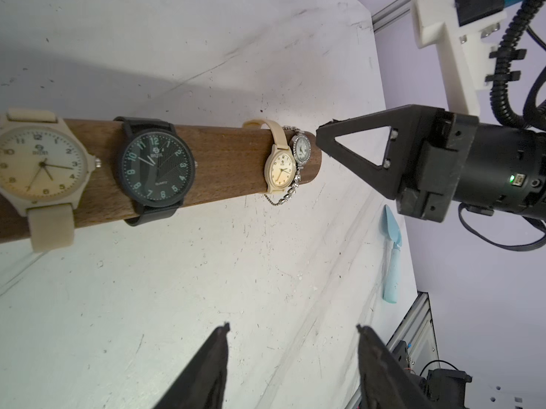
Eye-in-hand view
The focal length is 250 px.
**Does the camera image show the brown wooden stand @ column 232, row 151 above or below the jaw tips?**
Above

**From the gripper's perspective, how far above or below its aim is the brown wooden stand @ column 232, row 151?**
Up 1.4 inches

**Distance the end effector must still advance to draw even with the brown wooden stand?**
4.5 inches

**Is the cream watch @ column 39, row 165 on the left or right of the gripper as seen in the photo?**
Left

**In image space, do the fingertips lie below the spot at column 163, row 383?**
No

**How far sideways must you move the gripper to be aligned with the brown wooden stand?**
Left 1.8 inches

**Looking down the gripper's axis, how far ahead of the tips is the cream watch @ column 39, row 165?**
1.4 inches

